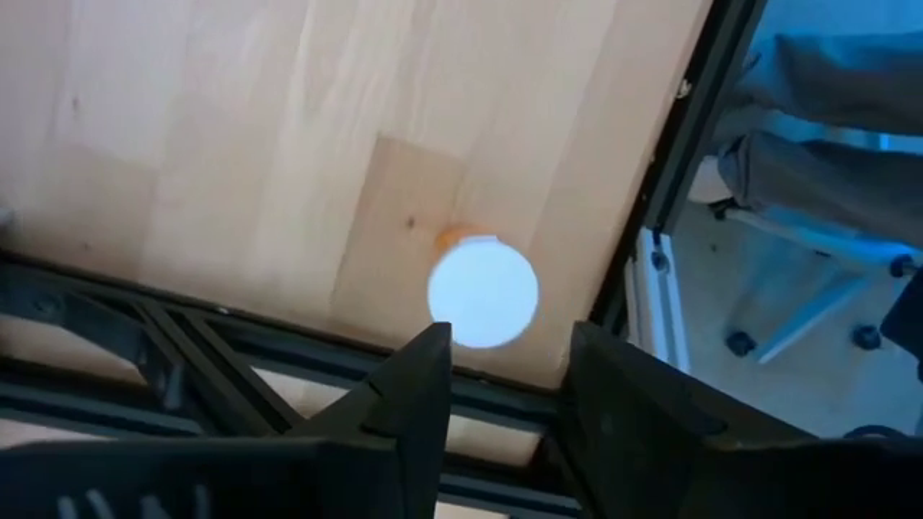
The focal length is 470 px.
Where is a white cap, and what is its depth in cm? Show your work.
Position in the image: (482, 294)
Edges: (444, 254), (523, 332)
Apparent size = √((523 - 444)² + (332 - 254)²) = 111 px
Physical size ≈ 4.7 cm
Distance from the camera = focal length × physical size / apparent size = 470 × 4.7 / 111 = 19.9 cm
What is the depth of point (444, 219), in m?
0.250
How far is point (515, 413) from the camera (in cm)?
26.4
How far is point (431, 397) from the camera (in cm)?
7.8
